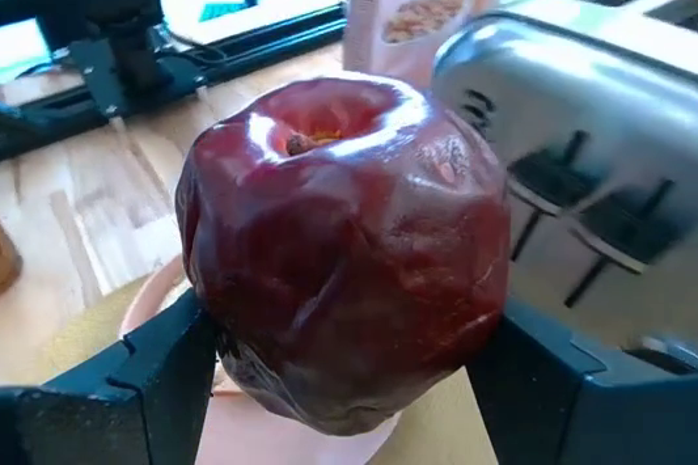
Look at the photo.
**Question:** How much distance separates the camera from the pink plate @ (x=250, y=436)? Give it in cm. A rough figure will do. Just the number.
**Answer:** 26

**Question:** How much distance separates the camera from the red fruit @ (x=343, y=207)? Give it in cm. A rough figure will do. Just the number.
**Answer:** 6

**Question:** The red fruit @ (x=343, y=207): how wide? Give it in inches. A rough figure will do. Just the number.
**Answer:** 2

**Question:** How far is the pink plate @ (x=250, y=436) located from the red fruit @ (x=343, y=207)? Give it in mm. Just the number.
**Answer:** 235

